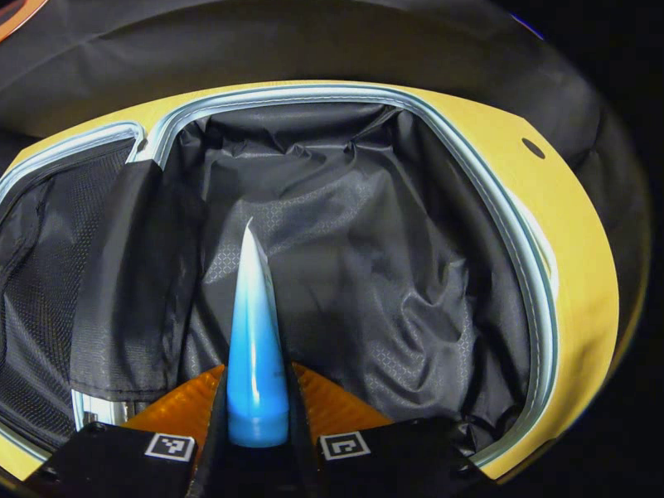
Camera-to-point at (327, 64) range, in inches? Answer: 11.4
Does the point at (274, 105) lie farther from the camera than the point at (166, 214)? True or false? Answer: true
What is the direct line distance between the tube at (254, 352) and the point at (345, 219), in inches? Answer: 4.6
